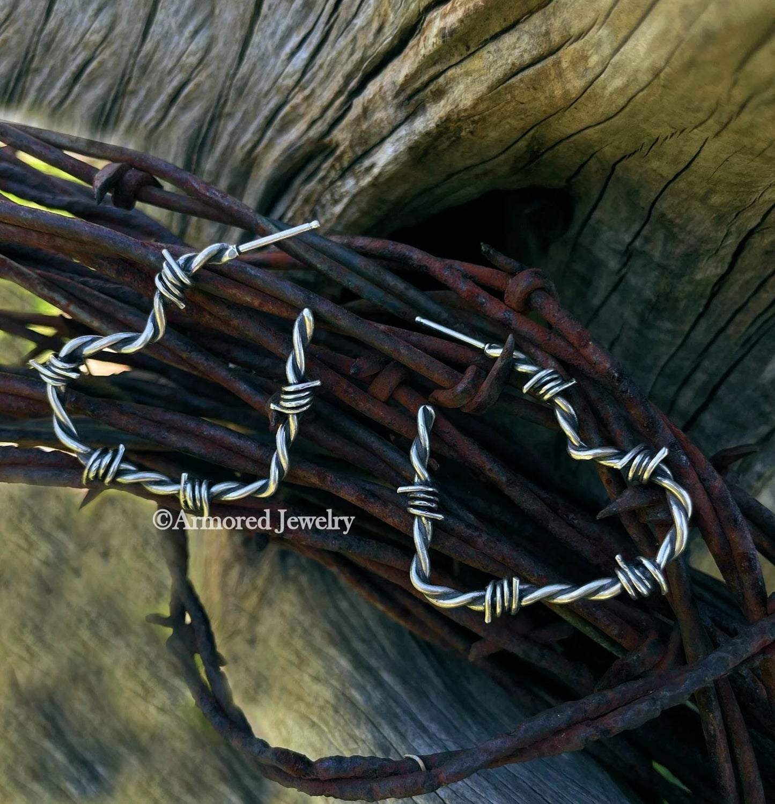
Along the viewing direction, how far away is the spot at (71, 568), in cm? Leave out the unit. 15.7
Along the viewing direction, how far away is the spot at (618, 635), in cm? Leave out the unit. 13.8
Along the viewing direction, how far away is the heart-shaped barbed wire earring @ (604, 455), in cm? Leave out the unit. 13.1
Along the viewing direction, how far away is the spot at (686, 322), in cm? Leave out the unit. 15.8
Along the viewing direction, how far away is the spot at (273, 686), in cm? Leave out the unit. 15.2
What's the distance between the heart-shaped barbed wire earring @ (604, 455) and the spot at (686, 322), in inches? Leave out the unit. 1.4
